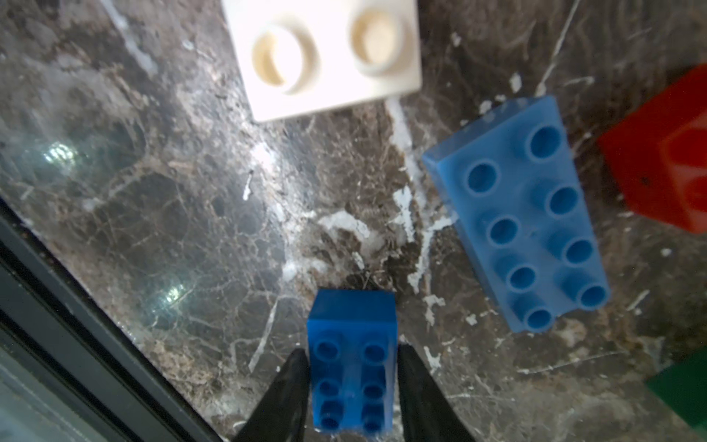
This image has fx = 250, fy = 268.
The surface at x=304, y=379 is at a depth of 3.4 inches.
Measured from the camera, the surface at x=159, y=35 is 3.0 inches away.
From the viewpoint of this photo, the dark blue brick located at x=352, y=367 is 3.5 inches away.
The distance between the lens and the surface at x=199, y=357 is 4.8 inches.
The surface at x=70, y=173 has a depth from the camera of 3.6 inches.
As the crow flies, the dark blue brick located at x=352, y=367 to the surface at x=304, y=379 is 0.7 inches.
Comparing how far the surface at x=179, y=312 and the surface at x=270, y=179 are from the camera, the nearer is the surface at x=270, y=179.
